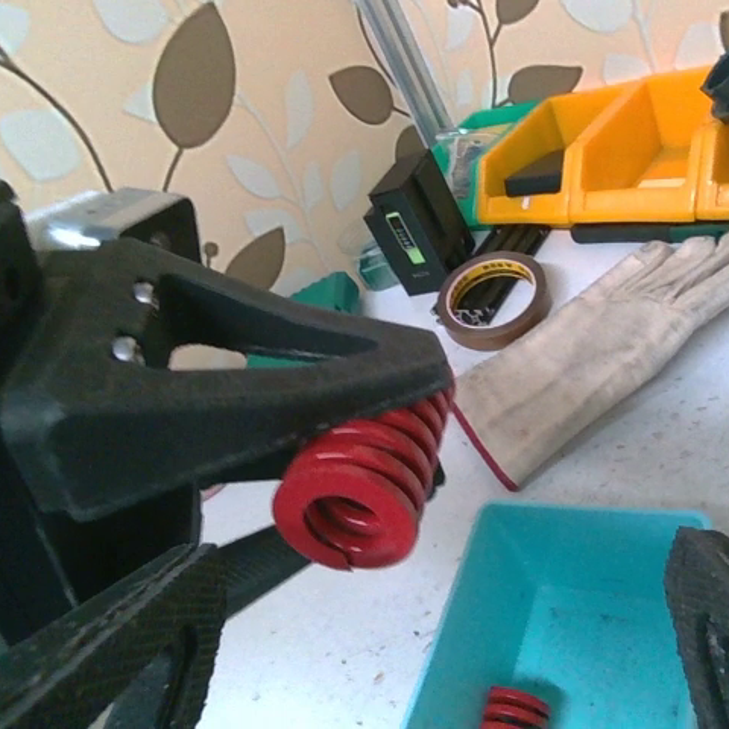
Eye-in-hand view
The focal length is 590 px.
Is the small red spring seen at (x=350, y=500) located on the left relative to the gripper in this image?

Yes

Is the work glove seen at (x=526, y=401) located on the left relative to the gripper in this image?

No

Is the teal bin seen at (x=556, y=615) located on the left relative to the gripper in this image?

No

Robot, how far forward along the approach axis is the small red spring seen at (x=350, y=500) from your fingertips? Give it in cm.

2.7 cm in the pointing direction.

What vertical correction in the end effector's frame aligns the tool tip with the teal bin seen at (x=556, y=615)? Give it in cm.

Go 18.5 cm down.

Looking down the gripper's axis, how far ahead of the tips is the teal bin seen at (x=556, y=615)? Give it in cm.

It's 14.6 cm.

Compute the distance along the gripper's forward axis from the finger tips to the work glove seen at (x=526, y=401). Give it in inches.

Something like 11.4 in.

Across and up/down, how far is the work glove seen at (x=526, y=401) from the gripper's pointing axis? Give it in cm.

You'd move 6.2 cm right and 14.0 cm down.

